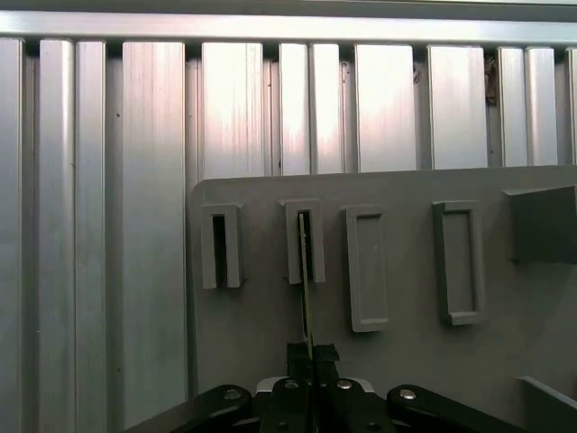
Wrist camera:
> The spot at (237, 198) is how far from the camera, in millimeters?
172 millimeters.
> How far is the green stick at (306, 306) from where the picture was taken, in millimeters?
155 millimeters.
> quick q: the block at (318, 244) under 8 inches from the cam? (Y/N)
Y.
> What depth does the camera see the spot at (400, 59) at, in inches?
7.4 inches.
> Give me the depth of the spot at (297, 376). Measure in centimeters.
13.2 centimeters.
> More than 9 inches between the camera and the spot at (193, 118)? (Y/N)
N.
